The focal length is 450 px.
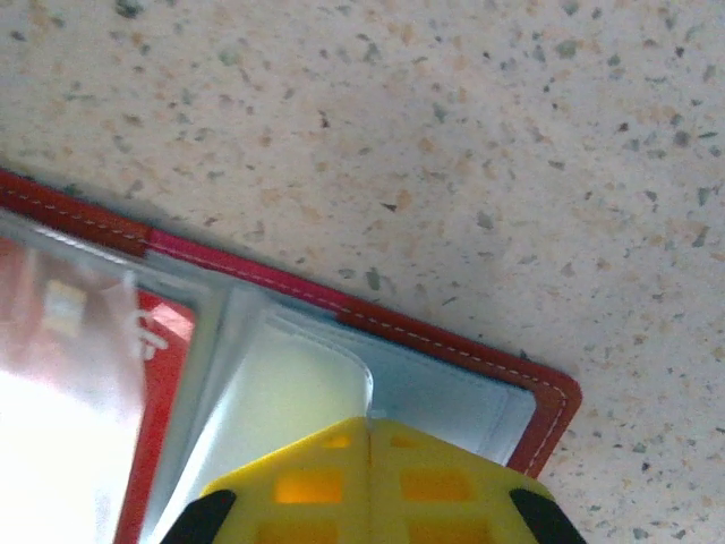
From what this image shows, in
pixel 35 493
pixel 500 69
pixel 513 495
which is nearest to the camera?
pixel 513 495

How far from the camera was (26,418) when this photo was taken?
10.0 cm

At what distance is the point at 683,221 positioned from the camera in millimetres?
91

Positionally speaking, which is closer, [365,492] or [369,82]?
[365,492]

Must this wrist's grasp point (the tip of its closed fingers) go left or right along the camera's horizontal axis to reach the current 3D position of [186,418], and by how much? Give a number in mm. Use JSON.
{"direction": "left", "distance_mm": 41}

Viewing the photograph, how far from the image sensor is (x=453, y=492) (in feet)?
0.234

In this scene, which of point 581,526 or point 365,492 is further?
point 581,526

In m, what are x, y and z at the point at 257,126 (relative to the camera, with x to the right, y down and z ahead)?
(-0.021, -0.030, 0.089)

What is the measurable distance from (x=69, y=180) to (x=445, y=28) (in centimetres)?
8.3

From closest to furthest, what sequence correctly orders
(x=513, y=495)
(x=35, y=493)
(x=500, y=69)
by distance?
(x=513, y=495) < (x=500, y=69) < (x=35, y=493)

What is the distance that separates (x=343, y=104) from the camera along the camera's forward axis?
0.087 meters

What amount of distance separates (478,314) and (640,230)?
0.038 m

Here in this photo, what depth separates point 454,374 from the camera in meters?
0.098

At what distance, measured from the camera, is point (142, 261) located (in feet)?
0.302

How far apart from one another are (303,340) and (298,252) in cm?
1.9

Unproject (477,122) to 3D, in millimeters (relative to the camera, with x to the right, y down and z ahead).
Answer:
(22, -30, 87)

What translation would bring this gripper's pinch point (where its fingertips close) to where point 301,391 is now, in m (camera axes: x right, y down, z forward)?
(-0.015, -0.009, 0.004)

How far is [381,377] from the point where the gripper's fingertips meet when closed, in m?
0.013

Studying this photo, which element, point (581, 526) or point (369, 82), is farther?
point (581, 526)

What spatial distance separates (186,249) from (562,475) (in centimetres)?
10.5

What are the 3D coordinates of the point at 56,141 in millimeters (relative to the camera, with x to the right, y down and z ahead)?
(-64, -28, 91)

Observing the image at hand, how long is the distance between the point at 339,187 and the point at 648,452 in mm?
97

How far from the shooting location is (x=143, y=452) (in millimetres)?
100

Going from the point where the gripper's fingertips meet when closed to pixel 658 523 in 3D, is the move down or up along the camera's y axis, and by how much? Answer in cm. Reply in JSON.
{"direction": "down", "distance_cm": 2.9}

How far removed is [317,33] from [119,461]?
0.102 meters

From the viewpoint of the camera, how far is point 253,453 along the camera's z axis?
3.95 inches

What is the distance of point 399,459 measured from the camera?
0.072 m
